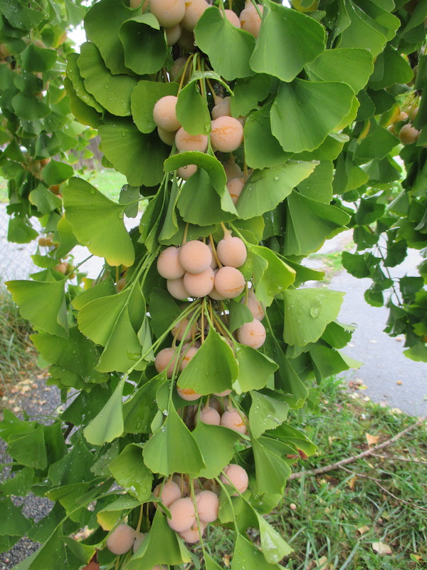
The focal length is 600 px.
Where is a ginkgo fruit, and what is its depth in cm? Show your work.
Location: (226, 134)
Endpoints: (224, 115), (228, 152)
Size in the image = sqrt((228 - 224)**2 + (152 - 115)**2) = 37 px
Physical size ~ 2.4 cm
Distance from the camera = focal length * physical size / size in the image = 600 * 2.4 / 37 = 38.9 cm
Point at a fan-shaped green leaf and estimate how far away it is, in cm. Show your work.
Location: (97, 222)
Endpoints: (69, 181), (129, 266)
Size in the image = sqrt((129 - 69)**2 + (266 - 181)**2) = 104 px
Physical size ~ 7.3 cm
Distance from the camera = focal length * physical size / size in the image = 600 * 7.3 / 104 = 42.1 cm
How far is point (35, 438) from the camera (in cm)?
56.7
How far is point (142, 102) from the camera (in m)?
0.40
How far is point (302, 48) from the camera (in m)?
0.37
